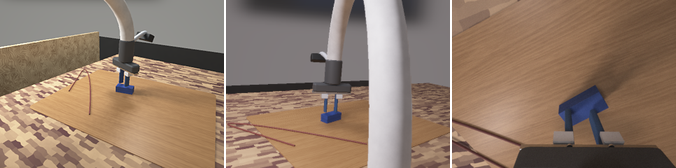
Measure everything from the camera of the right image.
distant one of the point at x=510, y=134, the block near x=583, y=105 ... the point at x=510, y=134
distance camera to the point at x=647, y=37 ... 16 cm
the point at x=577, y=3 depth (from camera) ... 14 cm
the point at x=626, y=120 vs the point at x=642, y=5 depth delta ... 6 cm
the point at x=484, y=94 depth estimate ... 19 cm
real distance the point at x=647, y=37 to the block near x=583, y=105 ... 11 cm
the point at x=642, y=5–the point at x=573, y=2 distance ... 8 cm
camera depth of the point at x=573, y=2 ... 14 cm
